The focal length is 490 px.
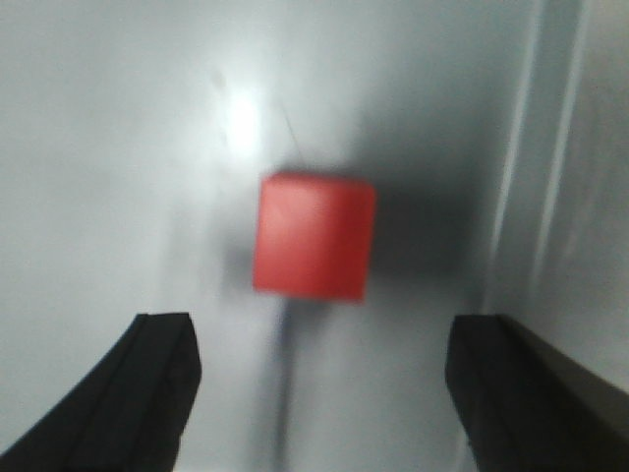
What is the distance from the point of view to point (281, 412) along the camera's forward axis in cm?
21.2

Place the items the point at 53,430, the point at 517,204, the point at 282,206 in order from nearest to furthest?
the point at 53,430
the point at 282,206
the point at 517,204

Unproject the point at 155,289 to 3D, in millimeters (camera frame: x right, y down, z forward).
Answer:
(-67, 30, 206)

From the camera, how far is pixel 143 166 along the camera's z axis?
197mm

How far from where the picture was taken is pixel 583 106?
18.0 cm

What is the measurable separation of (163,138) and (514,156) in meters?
0.14

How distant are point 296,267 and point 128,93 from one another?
0.328ft

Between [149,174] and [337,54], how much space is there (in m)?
0.09

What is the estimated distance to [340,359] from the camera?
205 mm

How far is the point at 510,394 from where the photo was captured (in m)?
0.09

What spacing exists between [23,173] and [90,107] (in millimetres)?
42

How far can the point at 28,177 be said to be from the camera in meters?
0.20

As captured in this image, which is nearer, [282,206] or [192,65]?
[282,206]

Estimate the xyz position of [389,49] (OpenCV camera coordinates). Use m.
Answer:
(0.028, -0.063, 0.180)

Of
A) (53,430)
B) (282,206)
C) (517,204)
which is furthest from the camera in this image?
(517,204)

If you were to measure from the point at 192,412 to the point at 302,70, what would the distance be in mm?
141

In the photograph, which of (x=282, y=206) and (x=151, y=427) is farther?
(x=282, y=206)

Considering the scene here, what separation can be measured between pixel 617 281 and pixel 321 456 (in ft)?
0.47

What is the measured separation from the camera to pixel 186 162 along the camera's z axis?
0.20 metres

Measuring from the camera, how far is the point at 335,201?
154 mm

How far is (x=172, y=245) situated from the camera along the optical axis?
0.20 meters

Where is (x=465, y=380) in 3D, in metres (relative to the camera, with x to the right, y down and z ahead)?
(0.032, 0.034, 0.103)
